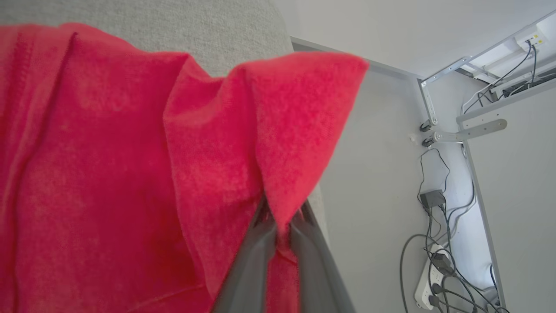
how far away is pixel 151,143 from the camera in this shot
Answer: 0.161 meters
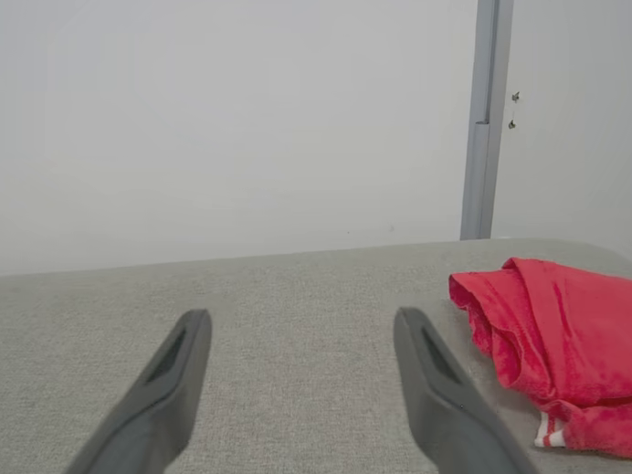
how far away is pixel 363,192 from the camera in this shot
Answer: 0.663 meters
